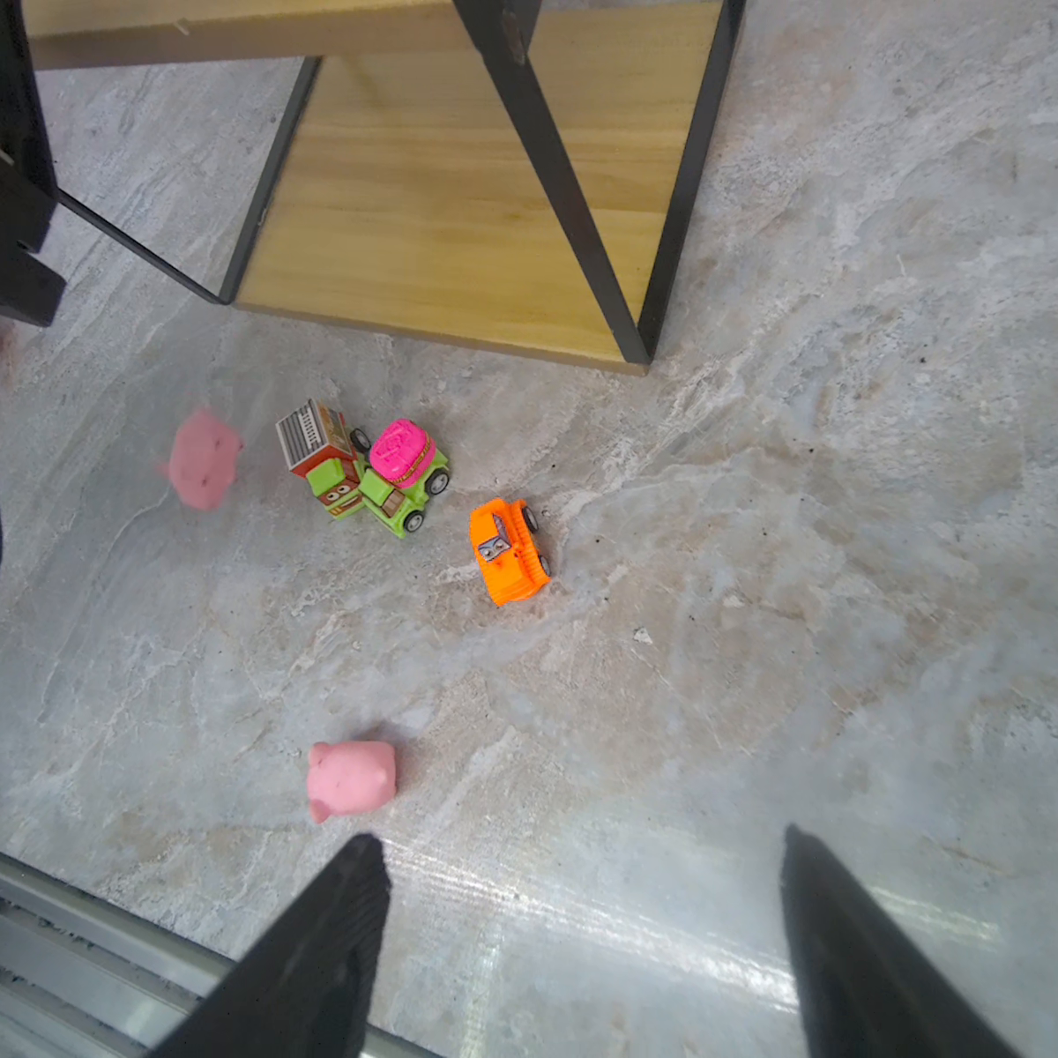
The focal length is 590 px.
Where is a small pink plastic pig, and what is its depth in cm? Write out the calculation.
Pixel: (354, 784)
Edge pixels: (307, 783), (395, 780)
Span in the image = sqrt((395 - 307)^2 + (783 - 780)^2) = 88 px
Real span ≈ 4.2 cm
Distance from the camera = focal length * real span / span in the image = 590 * 4.2 / 88 = 28.2 cm
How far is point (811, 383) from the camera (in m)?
0.271
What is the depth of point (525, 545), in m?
0.276
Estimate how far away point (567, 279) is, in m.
0.309
